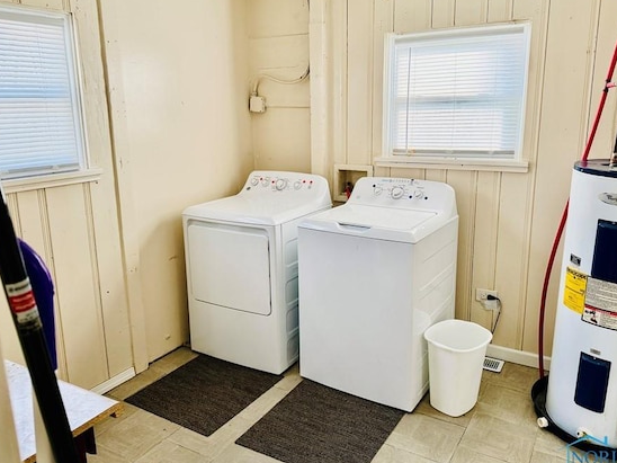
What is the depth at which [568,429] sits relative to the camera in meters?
2.21

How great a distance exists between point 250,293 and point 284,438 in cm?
81

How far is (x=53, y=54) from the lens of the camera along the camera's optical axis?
2.30 metres

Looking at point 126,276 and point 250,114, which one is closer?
point 126,276

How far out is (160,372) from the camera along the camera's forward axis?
116 inches

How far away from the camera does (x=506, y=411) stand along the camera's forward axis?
246cm

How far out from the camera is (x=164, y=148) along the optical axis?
2.91m

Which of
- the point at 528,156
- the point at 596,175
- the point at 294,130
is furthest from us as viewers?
the point at 294,130

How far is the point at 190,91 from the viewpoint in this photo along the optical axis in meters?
3.04

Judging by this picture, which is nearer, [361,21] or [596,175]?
[596,175]

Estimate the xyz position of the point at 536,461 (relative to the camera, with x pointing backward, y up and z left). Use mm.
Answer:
(-2117, -986, -980)

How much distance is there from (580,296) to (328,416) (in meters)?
1.30

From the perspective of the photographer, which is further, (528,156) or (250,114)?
(250,114)

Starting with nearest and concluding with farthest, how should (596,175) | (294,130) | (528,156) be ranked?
1. (596,175)
2. (528,156)
3. (294,130)

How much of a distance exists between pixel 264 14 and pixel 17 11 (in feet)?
5.38

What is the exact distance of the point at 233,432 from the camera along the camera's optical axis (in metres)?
2.38

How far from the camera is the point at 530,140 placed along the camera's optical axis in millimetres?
2618

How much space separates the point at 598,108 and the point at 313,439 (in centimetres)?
208

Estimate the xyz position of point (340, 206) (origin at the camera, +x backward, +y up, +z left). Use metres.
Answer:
(-2.99, 0.15, -0.20)

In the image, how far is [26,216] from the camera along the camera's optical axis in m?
2.24

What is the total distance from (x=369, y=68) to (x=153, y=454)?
2.38m

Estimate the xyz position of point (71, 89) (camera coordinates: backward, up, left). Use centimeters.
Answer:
(-239, 68, 113)

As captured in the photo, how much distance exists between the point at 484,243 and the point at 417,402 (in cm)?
98
